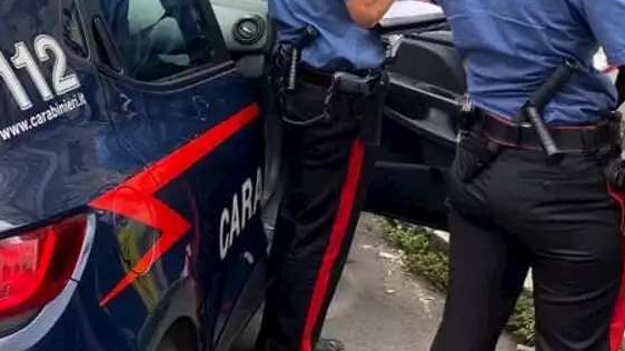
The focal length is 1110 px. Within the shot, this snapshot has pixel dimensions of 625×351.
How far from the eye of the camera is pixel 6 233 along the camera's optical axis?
6.23 ft

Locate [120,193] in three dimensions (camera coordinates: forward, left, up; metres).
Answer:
(2.23, 0.39, -0.04)

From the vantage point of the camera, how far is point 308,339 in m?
3.60

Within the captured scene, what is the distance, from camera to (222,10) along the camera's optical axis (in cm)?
435

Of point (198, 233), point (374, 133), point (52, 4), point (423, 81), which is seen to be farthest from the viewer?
point (423, 81)

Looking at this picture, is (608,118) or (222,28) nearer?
(608,118)

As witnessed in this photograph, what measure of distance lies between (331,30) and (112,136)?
1.10 metres

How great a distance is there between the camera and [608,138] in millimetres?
2542

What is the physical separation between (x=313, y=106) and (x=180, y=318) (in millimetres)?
978

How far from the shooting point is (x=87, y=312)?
80.1 inches

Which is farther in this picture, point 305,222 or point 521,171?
point 305,222

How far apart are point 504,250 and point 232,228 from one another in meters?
0.77

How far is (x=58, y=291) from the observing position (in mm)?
1977

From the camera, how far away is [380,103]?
3.34m

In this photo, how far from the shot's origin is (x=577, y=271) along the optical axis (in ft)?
8.37

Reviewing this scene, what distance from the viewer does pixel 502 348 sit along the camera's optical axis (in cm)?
413

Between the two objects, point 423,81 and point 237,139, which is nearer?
point 237,139

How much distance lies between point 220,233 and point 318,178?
54 centimetres

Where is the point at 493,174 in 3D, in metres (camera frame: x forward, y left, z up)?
(2.57, -0.40, 0.00)

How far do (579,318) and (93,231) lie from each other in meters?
1.14

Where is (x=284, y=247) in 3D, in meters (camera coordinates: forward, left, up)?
(3.50, 0.09, -0.22)

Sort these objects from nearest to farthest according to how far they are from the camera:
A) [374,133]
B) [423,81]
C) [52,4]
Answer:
[52,4], [374,133], [423,81]

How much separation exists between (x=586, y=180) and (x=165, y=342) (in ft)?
3.22
